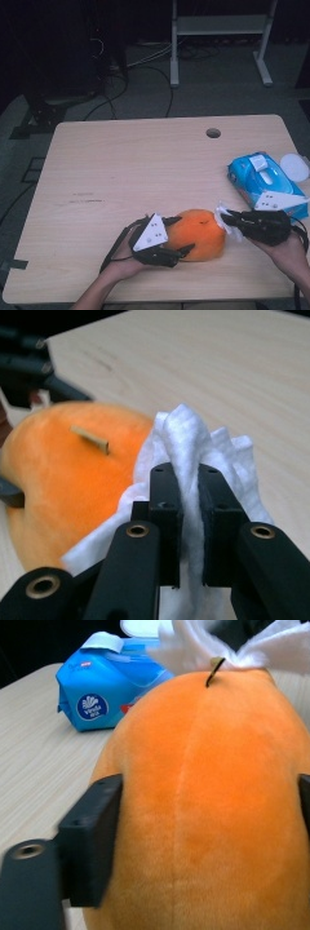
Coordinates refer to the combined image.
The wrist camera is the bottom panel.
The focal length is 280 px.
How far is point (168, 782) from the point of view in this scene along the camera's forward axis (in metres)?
0.078

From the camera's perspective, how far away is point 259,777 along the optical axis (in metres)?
0.077

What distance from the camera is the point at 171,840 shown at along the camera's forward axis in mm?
72

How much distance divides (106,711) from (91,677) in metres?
0.037

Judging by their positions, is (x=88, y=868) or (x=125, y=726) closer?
(x=88, y=868)

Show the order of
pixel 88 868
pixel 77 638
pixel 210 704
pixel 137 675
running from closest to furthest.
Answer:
pixel 88 868 → pixel 210 704 → pixel 137 675 → pixel 77 638

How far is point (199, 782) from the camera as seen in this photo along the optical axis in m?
0.076

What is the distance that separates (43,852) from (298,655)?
13.6 cm

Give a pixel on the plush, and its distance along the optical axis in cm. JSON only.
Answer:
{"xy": [210, 808], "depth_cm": 7.2}

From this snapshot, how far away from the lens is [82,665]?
12.08 inches

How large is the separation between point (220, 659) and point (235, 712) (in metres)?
0.054

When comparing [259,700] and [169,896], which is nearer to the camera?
[169,896]

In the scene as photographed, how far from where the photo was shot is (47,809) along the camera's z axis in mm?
246

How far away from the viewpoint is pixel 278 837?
7.1 cm

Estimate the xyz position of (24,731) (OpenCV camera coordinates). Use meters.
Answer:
(-0.164, -0.055, 0.373)

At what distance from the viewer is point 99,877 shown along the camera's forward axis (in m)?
0.069

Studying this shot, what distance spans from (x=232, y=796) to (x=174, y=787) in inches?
0.63

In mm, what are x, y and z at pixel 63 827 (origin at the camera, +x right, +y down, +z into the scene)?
(-20, 12, 65)
